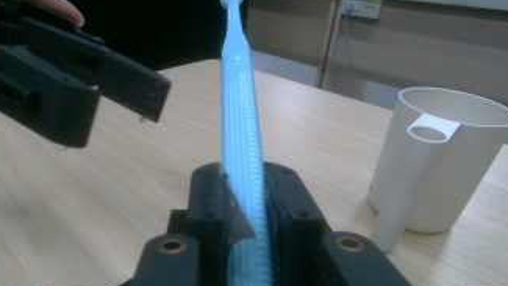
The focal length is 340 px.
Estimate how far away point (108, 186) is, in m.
0.318
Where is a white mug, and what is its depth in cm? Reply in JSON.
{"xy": [450, 125], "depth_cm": 21.2}
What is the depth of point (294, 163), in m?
0.359
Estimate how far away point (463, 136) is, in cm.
21.8
